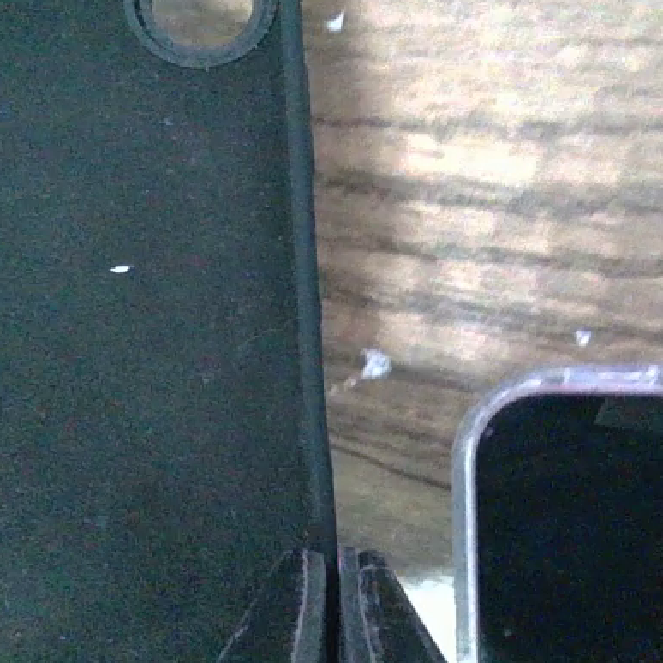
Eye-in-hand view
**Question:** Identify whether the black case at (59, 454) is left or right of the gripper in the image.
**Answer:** Left.

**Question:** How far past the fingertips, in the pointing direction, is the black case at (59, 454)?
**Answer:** 0.6 in.

